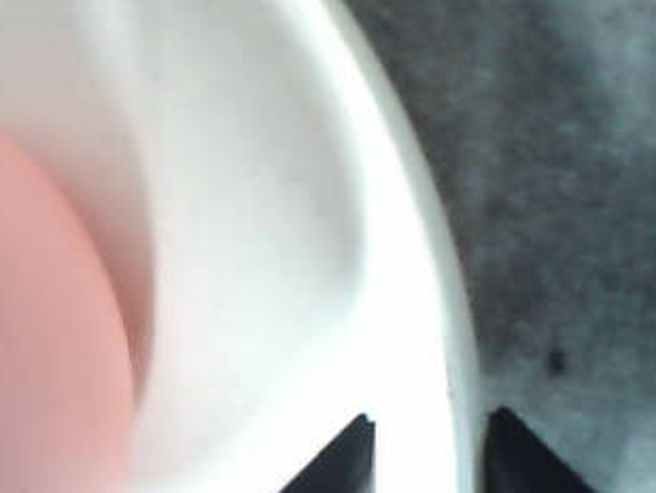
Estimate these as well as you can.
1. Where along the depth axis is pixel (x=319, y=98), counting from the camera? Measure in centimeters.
14.2 centimeters
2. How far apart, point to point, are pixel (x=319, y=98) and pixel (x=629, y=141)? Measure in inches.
1.9 inches
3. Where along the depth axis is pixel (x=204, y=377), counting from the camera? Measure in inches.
6.7 inches
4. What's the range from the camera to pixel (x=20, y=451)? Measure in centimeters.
13.1 centimeters
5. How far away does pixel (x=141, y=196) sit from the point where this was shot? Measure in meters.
0.170 meters
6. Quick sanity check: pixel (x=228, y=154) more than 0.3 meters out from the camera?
no
